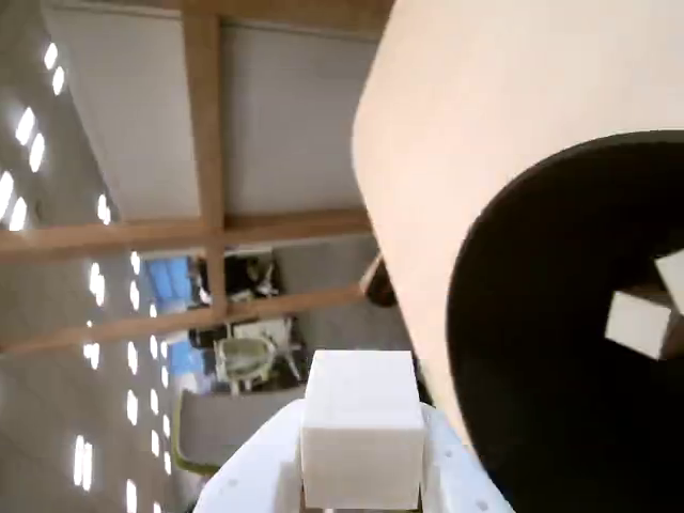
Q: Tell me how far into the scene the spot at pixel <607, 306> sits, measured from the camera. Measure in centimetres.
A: 17.5 cm
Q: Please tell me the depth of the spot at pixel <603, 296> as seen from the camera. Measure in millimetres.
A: 173 mm
